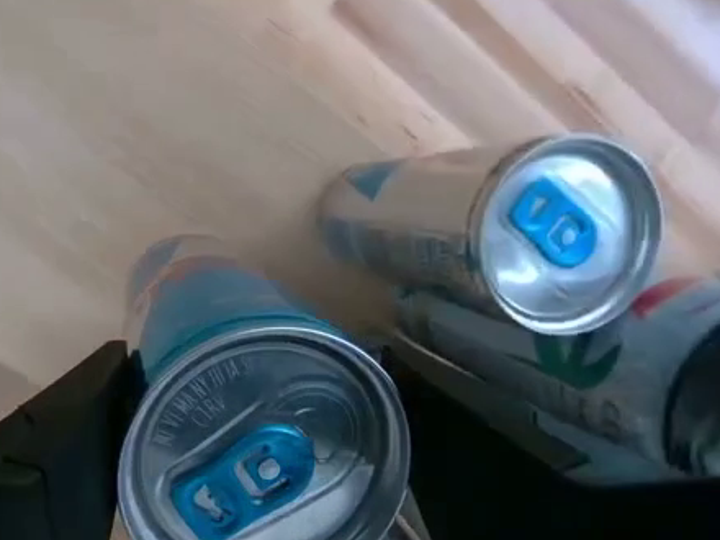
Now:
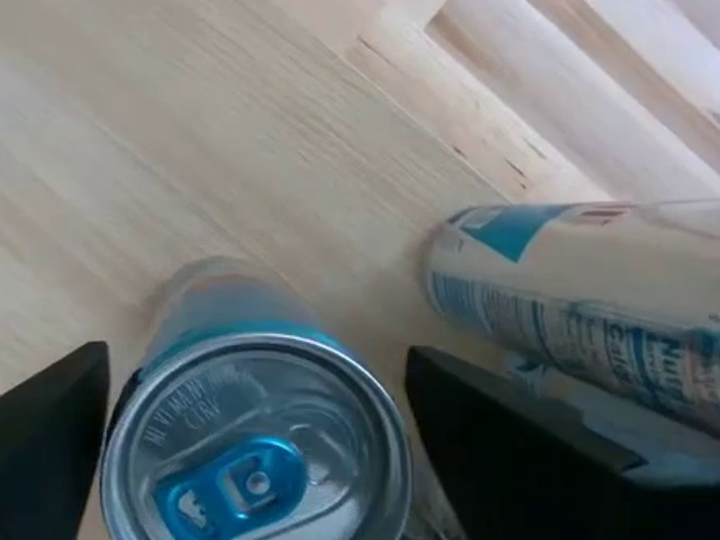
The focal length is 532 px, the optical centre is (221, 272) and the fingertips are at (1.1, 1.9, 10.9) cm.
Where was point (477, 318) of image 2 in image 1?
[353, 252]
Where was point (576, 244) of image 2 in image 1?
[411, 185]
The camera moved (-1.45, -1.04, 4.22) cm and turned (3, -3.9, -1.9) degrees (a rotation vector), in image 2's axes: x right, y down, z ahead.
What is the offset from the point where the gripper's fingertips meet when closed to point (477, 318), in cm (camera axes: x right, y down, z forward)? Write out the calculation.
Match in image 1: (353, 252)
Lens distortion: small
Without the rotation = (353, 252) rotated by (-3, 3.9, 1.9) degrees = (392, 285)
Parallax in x = 392 - 477 = -85 px
Pixels from centre = 392 - 221 = 171 px
Depth = (focal length * move right - pixels from centre * move ahead) / parallax = (532 * (-1.45) - 171 * 4.22) / (-85) = (-771.4 - 721.62) / (-85) = -1493.02 / (-85) = 17.6 cm
Right of the camera = (x - centre x) * depth / focal length = (477 - 221) * 17.6 / 532 = 8.5 cm
Down from the camera = (y - centre y) * depth / focal length = (318 - 272) * 17.6 / 532 = 1.5 cm
Offset = (right, down, depth) - fingertips = (8.5, 1.5, 17.6) - (1.1, 1.9, 10.9) = (7.4, -0.4, 6.7) cm
If I closed now, would that point be between the fingertips? no
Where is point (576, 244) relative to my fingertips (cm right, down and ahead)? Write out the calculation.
Match in image 1: (411, 185)
Lens distortion: small
Without the rotation = (411, 185) rotated by (-3, 3.9, 1.9) degrees = (454, 218)
Parallax in x = 454 - 576 = -122 px
Pixels from centre = 454 - 221 = 233 px
Depth = (focal length * move right - pixels from centre * move ahead) / parallax = (532 * (-1.45) - 233 * 4.22) / (-122) = (-771.4 - 983.26) / (-122) = -1754.66 / (-122) = 14.4 cm
Right of the camera ≈ 9.8 cm
Down from the camera ≈ -0.8 cm
Offset = (right, down, depth) - fingertips = (9.8, -0.8, 14.4) - (1.1, 1.9, 10.9) = (8.7, -2.7, 3.5) cm
If I closed now, would that point be between the fingertips? no
